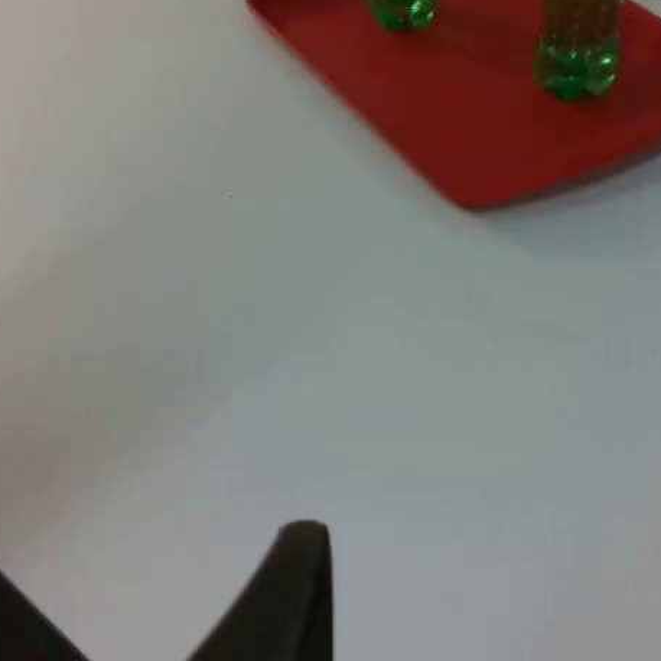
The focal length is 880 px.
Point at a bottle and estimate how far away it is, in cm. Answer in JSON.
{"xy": [580, 41], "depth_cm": 62.6}
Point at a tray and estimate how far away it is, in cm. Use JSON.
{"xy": [446, 91], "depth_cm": 67.5}
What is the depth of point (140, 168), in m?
0.641
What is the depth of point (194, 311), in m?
0.544
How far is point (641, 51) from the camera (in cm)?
69.1
